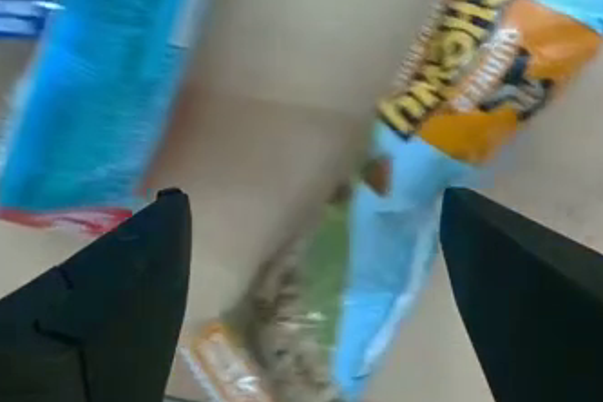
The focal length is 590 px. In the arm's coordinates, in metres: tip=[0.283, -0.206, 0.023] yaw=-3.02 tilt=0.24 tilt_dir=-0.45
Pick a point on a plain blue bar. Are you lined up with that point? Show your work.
Plain blue bar: at (133, 13)
Where the gripper would land: (334, 207)
Offset right in the image ≈ -0.041 m
Offset up in the image ≈ 0.036 m
Image right, in the arm's axes = (cos(yaw), sin(yaw)) = (cos(-3.02), sin(-3.02)) = (-0.993, -0.121)
Image up, in the arm's axes = (-sin(yaw), cos(yaw)) = (0.121, -0.993)
Move = offset right × image right + offset up × image up = -0.041 × (-0.993, -0.121) + 0.036 × (0.121, -0.993) = (0.045, -0.031) m
Target = tip + move = (0.283, -0.206) + (0.045, -0.031) = (0.328, -0.237) m
Distance to move = √(0.045² + (-0.031)²) = 0.055 m
Lined up (within 0.02 m)? 0.055 ≥ 0.02, so no
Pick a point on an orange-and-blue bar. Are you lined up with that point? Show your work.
Orange-and-blue bar: at (459, 142)
Where the gripper would land: (334, 207)
Offset right in the image ≈ 0.022 m
Offset up in the image ≈ 0.014 m
Image right, in the arm's axes = (cos(yaw), sin(yaw)) = (cos(-3.02), sin(-3.02)) = (-0.993, -0.121)
Image up, in the arm's axes = (-sin(yaw), cos(yaw)) = (0.121, -0.993)
Move = offset right × image right + offset up × image up = 0.022 × (-0.993, -0.121) + 0.014 × (0.121, -0.993) = (-0.020, -0.017) m
Target = tip + move = (0.283, -0.206) + (-0.020, -0.017) = (0.263, -0.223) m
Distance to move = √((-0.020)² + (-0.017)²) = 0.026 m
Lined up (within 0.02 m)? 0.026 ≥ 0.02, so no
